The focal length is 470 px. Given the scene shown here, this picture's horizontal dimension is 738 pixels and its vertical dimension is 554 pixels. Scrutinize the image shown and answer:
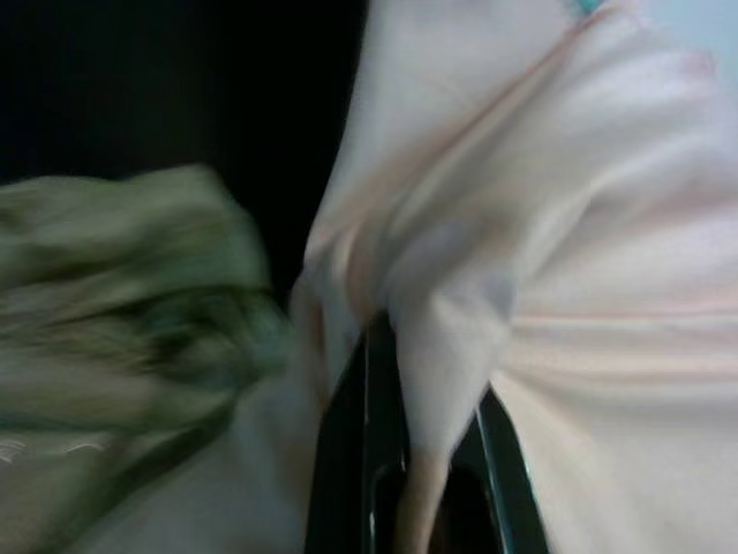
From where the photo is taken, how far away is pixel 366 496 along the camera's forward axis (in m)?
0.062

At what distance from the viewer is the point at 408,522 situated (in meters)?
0.064

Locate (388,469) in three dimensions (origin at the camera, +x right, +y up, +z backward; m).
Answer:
(0.002, -0.027, -0.065)

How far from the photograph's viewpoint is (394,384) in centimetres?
7.1

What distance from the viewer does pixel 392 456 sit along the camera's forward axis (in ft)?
0.216

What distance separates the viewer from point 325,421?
0.065 meters

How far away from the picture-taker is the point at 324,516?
0.060 metres

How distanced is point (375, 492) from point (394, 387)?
1.5 cm

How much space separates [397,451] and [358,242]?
0.076 m

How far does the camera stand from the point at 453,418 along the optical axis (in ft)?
0.224

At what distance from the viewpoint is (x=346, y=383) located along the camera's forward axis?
0.071m

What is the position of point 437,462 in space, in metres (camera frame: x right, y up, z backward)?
(0.009, -0.026, -0.066)

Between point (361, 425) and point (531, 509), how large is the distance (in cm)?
2.5

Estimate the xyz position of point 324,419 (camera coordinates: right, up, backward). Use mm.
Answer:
(-7, -20, -65)

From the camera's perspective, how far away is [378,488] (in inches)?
2.49
